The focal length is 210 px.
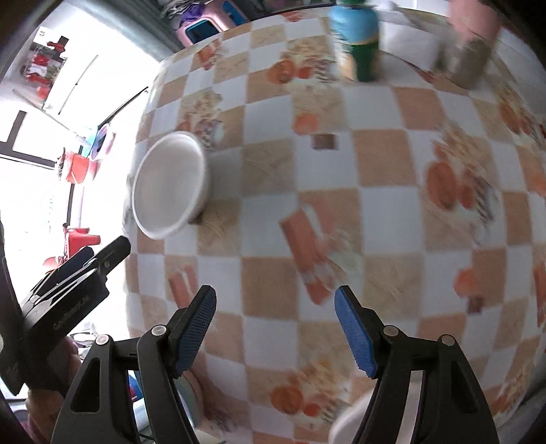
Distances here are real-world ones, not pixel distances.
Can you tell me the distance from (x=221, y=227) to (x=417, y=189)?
20.4 centimetres

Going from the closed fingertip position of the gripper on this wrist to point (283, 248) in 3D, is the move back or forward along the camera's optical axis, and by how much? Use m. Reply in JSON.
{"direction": "forward", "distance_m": 0.073}

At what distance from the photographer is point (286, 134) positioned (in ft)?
0.678

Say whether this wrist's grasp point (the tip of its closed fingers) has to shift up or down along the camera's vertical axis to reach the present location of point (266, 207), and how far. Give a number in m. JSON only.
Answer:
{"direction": "up", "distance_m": 0.062}

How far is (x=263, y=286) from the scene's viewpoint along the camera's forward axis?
20.7 cm

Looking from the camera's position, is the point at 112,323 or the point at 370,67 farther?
the point at 112,323

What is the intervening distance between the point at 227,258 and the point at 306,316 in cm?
10.2

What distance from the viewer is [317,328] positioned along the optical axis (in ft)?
0.609

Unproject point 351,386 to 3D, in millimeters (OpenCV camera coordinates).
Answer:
(80, 159, 168)

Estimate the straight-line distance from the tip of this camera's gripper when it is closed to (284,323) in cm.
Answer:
8.7

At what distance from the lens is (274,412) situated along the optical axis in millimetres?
193

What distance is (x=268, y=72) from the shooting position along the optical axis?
0.726ft

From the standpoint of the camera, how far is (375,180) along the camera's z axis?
0.575 feet

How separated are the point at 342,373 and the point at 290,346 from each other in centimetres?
6.3

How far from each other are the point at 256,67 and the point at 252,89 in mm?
47

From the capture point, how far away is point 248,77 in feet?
0.757

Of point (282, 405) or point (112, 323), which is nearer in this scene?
point (282, 405)

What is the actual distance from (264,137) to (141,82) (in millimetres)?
1985

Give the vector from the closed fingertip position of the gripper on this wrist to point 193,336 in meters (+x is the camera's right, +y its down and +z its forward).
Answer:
(-0.036, 0.008, -0.051)

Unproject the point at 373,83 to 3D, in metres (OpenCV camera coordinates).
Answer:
(0.111, -0.169, 0.175)

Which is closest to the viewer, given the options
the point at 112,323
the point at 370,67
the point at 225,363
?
the point at 370,67

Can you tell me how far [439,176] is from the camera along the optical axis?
0.498 feet

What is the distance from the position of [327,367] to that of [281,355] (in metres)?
0.050

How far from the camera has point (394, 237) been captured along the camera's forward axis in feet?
0.546

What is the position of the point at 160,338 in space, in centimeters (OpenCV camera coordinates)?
(-4.4, 4.0, 6.6)

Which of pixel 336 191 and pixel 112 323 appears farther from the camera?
pixel 112 323

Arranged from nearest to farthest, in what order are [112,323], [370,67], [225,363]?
[370,67]
[225,363]
[112,323]
